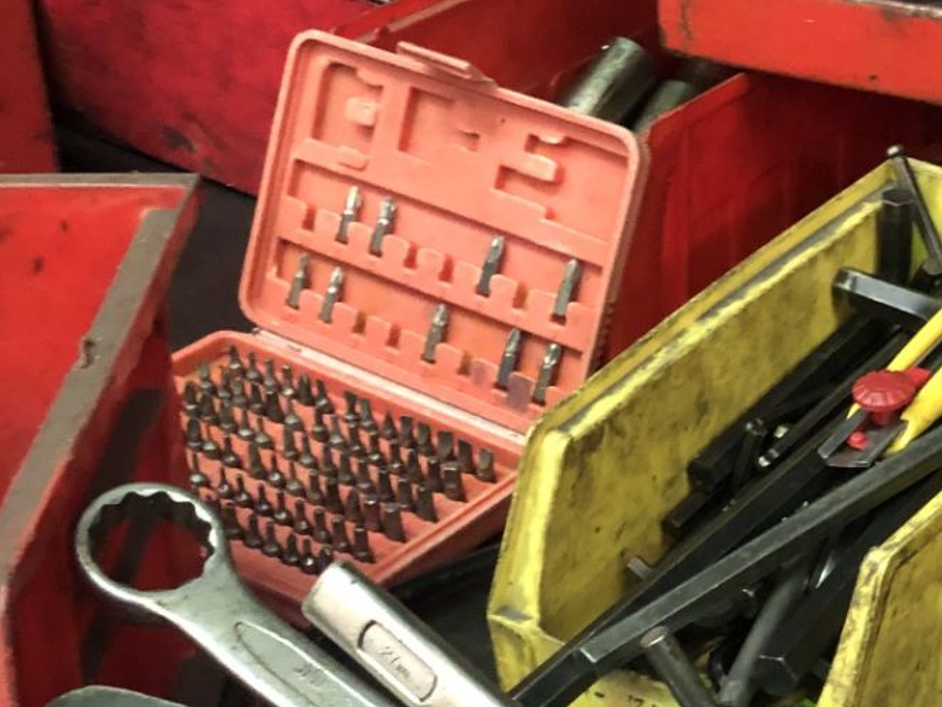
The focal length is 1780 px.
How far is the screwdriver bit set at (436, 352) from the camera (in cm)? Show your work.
Edges: (483, 74), (290, 601)
True size ~ 32.3 cm
Apparent size = sqrt((483 - 290)**2 + (601 - 74)**2) = 561 px
Distance from the camera = focal length * true size / apparent size = 1780 * 32.3 / 561 = 102.5 cm
